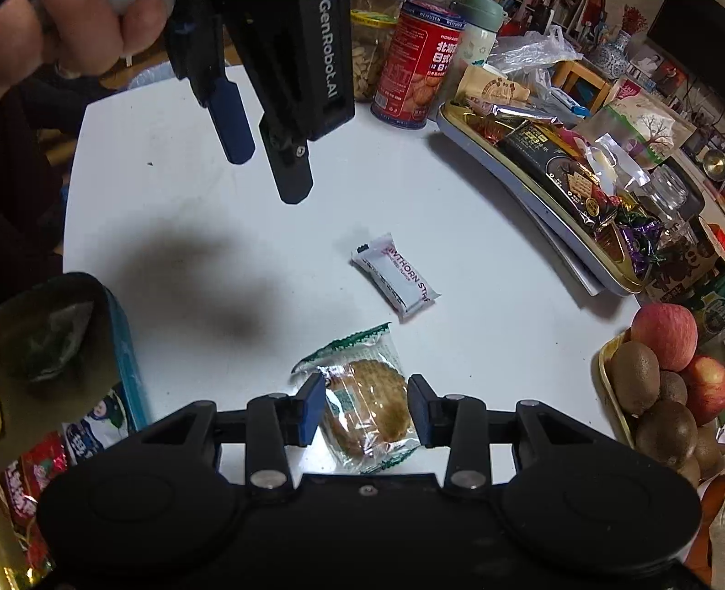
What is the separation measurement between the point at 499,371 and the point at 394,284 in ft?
0.328

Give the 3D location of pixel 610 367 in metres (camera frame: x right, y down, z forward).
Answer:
(0.220, 0.064, 0.240)

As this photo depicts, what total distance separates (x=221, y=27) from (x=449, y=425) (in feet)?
0.617

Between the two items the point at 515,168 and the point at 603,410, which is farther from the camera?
the point at 515,168

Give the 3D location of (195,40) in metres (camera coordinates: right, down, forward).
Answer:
(-0.079, -0.119, 0.112)

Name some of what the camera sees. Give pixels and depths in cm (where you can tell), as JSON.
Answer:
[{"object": "white Hawthorn strip packet", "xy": [396, 273], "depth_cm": 23.9}, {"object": "open blue-rimmed box", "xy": [127, 364], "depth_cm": 14.6}, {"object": "gold tray", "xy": [543, 198], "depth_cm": 28.6}, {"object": "clear cookie packet", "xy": [370, 409]}]

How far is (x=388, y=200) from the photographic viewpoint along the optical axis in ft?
0.991

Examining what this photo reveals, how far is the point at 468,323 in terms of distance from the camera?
9.71 inches

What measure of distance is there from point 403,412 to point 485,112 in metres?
0.314

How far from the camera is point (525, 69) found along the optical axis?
1.466ft

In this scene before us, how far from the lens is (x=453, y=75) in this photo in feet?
1.134

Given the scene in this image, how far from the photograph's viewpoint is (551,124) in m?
0.342

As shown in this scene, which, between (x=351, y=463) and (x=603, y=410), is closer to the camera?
(x=351, y=463)

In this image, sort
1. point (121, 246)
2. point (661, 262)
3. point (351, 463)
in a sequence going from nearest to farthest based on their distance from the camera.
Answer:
point (351, 463)
point (121, 246)
point (661, 262)

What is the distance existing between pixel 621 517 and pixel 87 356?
252mm

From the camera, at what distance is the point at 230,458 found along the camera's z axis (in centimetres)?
16.1

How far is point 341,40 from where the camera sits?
0.259 ft

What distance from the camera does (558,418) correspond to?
0.075 metres
